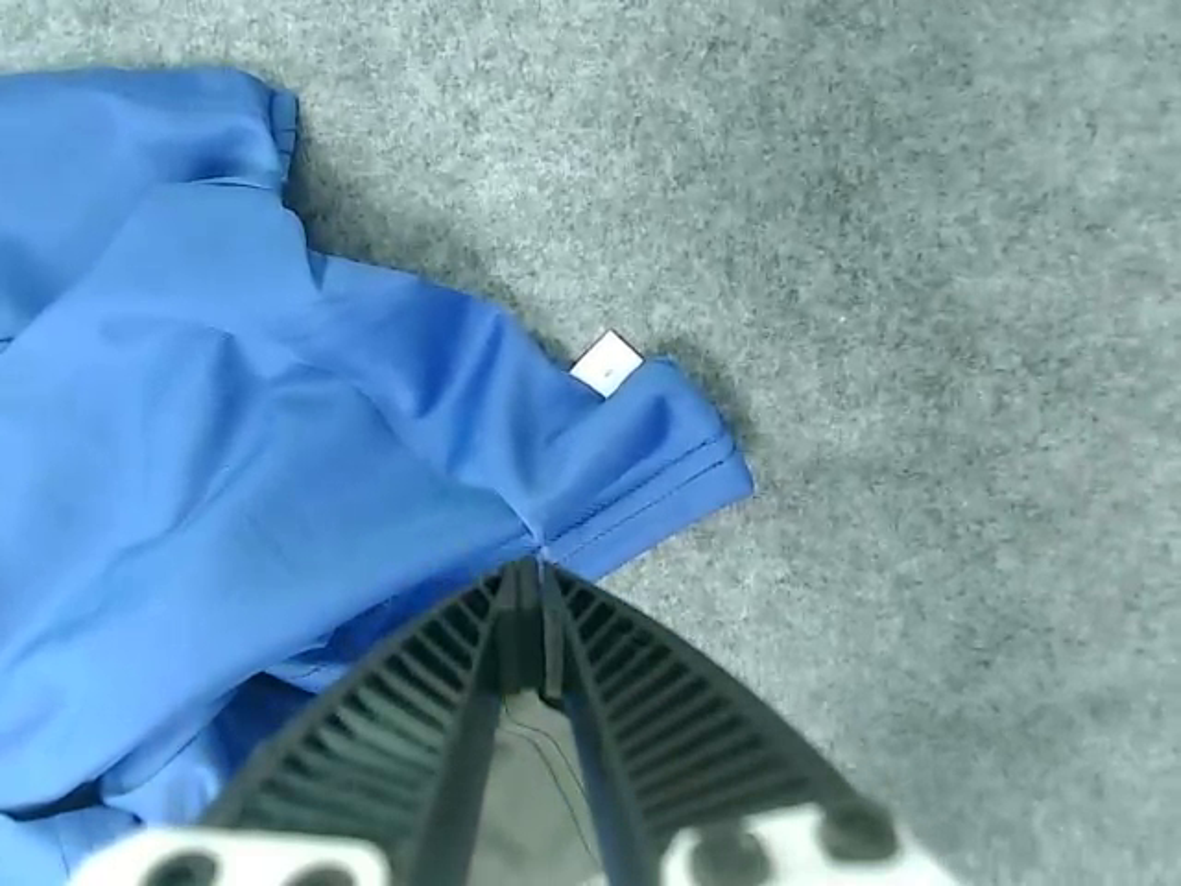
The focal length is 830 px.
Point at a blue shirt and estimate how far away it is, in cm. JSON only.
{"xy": [240, 407], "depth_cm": 21.1}
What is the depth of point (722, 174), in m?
0.22
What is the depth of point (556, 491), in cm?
21.0
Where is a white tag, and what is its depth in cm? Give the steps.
Pixel: (608, 364)
Edge pixels: (589, 386), (626, 342)
Apparent size = sqrt((626 - 589)^2 + (386 - 342)^2) = 57 px
True size ≈ 1.6 cm
Distance from the camera = focal length * true size / apparent size = 830 * 1.6 / 57 = 23.3 cm
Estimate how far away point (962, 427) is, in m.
0.23
